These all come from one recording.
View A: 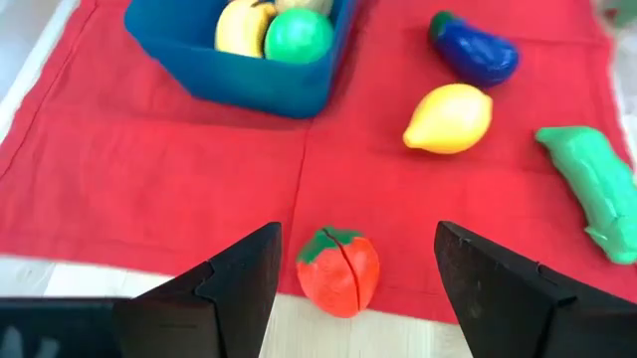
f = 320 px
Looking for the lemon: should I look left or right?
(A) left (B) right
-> (B)
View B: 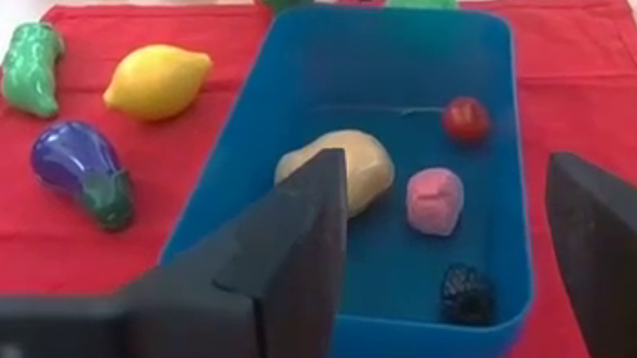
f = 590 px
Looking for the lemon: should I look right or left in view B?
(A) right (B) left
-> (B)
